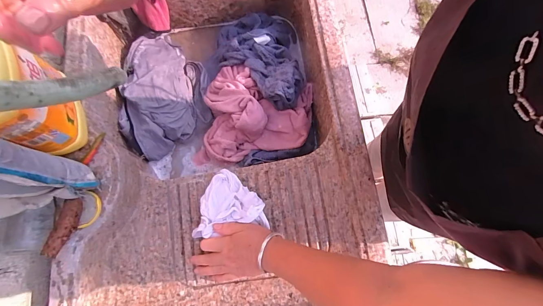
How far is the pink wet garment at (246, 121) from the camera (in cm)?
63.5
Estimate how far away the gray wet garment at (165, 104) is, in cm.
66.2
